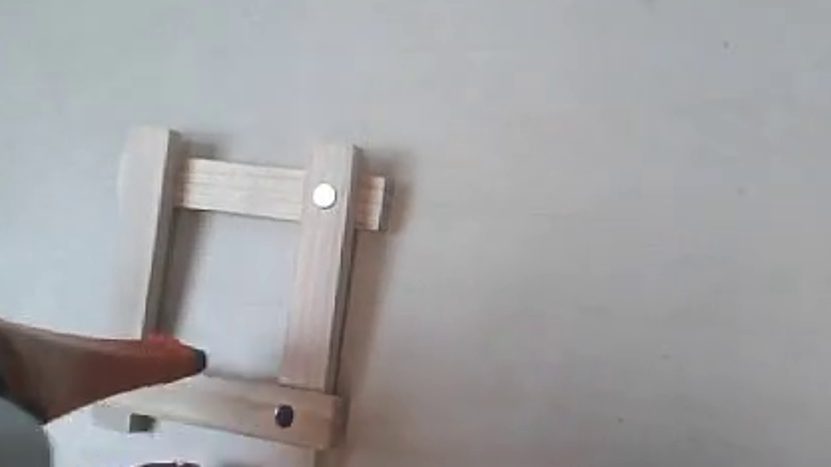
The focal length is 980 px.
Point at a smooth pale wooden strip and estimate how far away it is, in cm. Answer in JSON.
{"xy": [238, 406], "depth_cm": 33.7}
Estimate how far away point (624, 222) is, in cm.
30.5
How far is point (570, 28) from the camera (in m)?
0.317
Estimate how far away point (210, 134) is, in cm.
36.1
